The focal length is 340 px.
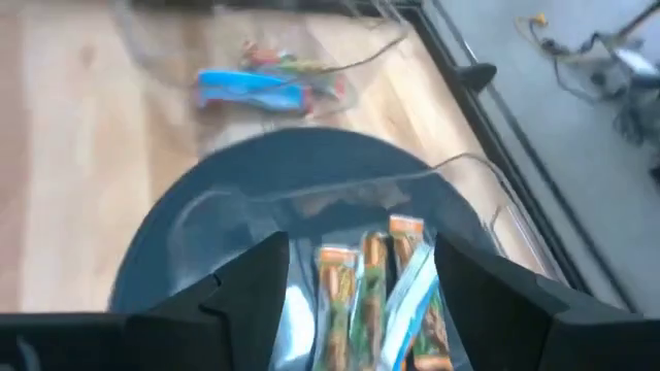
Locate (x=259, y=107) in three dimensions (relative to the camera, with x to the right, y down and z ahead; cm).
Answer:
(-7.9, -8.9, 36.9)

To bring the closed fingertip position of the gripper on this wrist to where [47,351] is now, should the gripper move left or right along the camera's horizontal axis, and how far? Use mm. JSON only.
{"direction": "left", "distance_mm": 41}

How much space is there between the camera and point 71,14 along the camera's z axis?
36.2 cm

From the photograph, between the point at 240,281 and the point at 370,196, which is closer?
the point at 240,281

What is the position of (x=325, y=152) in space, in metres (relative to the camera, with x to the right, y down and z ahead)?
(-0.006, -0.040, 0.371)

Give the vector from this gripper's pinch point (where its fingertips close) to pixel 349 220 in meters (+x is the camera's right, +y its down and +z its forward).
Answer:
(0.008, 0.014, 0.229)

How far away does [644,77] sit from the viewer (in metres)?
2.667

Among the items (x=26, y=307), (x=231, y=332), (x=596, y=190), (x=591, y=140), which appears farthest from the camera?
(x=591, y=140)

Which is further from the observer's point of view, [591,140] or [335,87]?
[591,140]

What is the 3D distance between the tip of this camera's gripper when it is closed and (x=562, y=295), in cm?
5.6

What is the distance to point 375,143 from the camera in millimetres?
399

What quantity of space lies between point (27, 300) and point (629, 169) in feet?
9.643

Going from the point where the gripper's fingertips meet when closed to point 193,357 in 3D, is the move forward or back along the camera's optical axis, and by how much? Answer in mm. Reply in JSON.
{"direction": "back", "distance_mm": 60}

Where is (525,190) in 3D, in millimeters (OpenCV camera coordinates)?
(250, 3, 427)

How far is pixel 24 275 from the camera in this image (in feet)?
0.787

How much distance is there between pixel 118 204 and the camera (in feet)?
0.927

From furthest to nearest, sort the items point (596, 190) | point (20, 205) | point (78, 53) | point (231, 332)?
1. point (596, 190)
2. point (78, 53)
3. point (20, 205)
4. point (231, 332)

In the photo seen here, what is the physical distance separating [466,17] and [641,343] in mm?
3036

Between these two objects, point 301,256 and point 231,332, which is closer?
point 231,332

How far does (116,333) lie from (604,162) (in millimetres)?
2780

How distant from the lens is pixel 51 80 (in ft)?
1.046

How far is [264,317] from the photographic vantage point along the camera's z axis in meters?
0.081

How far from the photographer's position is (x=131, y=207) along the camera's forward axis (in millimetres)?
284

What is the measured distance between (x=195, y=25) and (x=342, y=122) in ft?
0.714

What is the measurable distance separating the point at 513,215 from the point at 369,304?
244mm

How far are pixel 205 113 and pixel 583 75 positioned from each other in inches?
128.48

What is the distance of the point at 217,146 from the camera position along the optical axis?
0.336 m
